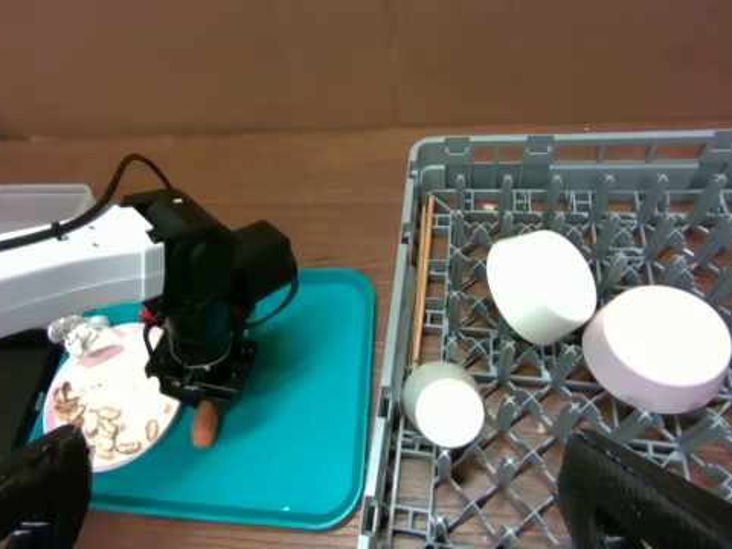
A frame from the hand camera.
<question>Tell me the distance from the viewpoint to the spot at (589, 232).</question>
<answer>Estimated at 621 millimetres.</answer>
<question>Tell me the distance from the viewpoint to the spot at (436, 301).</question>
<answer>Estimated at 597 millimetres.</answer>
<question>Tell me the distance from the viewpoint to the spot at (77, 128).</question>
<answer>Estimated at 908 millimetres.</answer>
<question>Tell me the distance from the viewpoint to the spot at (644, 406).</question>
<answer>Estimated at 458 millimetres.</answer>
